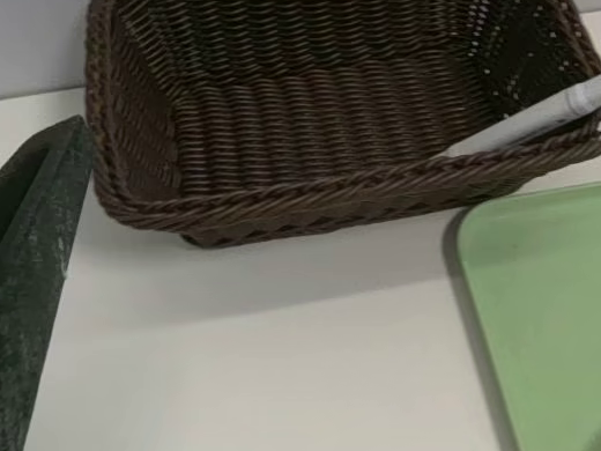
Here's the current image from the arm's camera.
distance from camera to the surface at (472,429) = 0.426 meters
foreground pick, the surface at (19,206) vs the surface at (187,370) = The surface at (19,206)
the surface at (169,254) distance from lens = 0.497 meters
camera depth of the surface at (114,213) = 0.396 meters
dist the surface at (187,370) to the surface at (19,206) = 0.368 meters
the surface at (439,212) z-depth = 0.497 meters
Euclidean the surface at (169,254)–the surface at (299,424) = 0.142 meters
